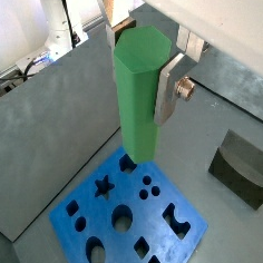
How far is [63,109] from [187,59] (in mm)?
389

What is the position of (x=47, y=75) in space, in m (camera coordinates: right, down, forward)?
(-0.201, -0.101, 0.413)

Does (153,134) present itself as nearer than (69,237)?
Yes

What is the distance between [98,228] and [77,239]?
4.2 cm

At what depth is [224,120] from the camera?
537 millimetres

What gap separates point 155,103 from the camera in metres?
0.134

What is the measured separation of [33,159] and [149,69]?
377mm

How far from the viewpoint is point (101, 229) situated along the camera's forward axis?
1.108 ft

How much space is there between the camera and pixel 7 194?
365 mm

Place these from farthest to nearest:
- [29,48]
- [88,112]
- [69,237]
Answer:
1. [29,48]
2. [88,112]
3. [69,237]

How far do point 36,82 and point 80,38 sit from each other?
0.236 meters

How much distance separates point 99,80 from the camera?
491mm

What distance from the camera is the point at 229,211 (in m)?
0.399

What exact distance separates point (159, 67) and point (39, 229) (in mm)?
405

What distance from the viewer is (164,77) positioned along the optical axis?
10.8cm

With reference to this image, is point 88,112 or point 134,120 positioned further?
point 88,112

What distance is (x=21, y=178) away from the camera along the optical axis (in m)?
0.380

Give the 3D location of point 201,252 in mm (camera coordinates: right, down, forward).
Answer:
(143, 187, 359)

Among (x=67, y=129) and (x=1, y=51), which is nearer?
(x=67, y=129)

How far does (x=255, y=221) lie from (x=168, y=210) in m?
0.198

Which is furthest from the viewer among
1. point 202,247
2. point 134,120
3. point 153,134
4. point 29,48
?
point 29,48

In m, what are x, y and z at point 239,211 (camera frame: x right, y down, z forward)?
(0.246, 0.137, 0.398)

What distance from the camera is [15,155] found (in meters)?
0.375
